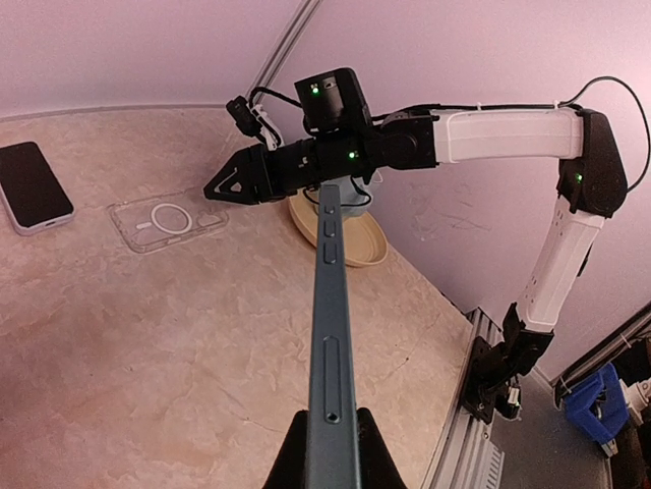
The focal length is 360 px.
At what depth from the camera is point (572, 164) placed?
0.34 metres

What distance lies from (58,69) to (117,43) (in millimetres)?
106

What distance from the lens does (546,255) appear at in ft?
1.34

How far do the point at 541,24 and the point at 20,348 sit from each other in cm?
88.8

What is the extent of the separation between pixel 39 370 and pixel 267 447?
20.9cm

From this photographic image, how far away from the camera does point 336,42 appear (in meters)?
0.73

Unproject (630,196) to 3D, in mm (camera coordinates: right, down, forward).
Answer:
(593, -96, 523)

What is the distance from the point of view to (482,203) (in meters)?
0.68

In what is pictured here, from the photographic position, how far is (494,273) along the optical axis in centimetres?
70.3

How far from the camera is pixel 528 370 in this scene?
0.47 meters

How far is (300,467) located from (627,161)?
2.505ft

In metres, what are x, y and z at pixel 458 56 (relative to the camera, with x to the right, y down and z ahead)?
(0.262, -0.375, 0.616)

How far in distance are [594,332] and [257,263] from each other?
2.355 feet

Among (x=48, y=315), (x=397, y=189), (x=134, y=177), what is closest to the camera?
(x=48, y=315)

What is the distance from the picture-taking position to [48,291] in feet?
0.85

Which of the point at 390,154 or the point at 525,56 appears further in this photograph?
the point at 525,56

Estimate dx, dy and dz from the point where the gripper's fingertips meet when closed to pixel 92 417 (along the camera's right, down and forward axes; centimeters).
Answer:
(-18.4, 8.3, 12.2)

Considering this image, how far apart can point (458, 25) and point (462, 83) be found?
4.81 inches

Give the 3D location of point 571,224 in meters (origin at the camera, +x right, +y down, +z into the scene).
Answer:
(0.293, -0.025, 0.362)

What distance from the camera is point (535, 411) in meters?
0.57

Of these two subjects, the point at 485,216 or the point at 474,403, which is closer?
the point at 474,403

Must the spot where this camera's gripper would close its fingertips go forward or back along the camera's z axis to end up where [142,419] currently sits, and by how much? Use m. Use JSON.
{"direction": "forward", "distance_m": 0.148}

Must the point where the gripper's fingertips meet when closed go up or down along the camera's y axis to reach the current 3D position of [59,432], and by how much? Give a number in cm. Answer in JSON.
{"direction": "down", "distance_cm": 8.9}

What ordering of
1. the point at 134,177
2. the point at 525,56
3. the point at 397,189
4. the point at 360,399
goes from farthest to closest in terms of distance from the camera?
the point at 397,189 > the point at 525,56 > the point at 134,177 > the point at 360,399

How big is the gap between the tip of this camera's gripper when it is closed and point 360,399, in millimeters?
323

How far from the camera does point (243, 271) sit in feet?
1.42

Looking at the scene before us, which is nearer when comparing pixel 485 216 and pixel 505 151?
pixel 505 151
